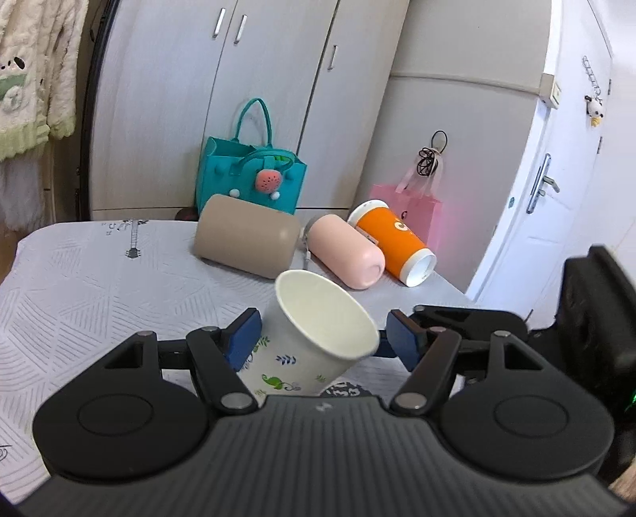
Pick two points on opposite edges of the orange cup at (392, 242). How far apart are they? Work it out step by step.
True span ≈ 15.3 cm
Edge pixels: (357, 206), (426, 277)
Apparent span = √((426 - 357)² + (277 - 206)²) = 99 px
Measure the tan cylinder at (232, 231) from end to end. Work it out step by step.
True span ≈ 10.6 cm
Edge pixels: (198, 221), (294, 251)
Apparent span = √((294 - 198)² + (251 - 221)²) = 101 px
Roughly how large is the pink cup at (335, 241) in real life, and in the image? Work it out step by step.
True span ≈ 11.5 cm
Edge pixels: (313, 220), (377, 280)
Apparent span = √((377 - 313)² + (280 - 220)²) = 88 px
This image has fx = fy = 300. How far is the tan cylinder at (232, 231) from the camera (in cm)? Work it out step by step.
Distance = focal length × true span / apparent span = 300 × 10.6 / 101 = 31.5 cm
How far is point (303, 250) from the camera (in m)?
0.414
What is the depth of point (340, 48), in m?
0.906
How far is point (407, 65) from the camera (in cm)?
104.7
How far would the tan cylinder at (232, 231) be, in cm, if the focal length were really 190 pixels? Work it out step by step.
Distance = focal length × true span / apparent span = 190 × 10.6 / 101 = 19.9 cm
